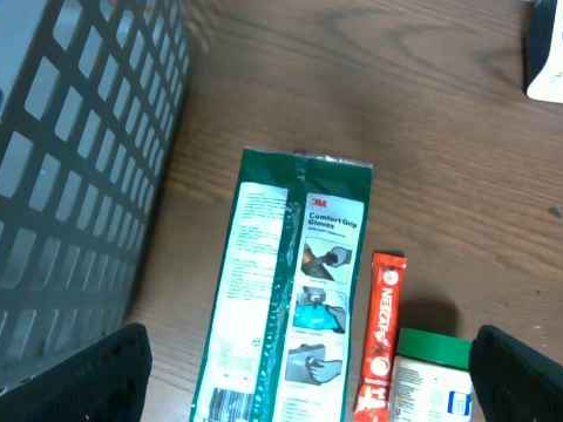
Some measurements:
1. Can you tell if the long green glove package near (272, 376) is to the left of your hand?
Yes
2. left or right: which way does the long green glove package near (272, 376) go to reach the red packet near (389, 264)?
right
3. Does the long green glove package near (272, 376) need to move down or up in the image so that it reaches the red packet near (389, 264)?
up
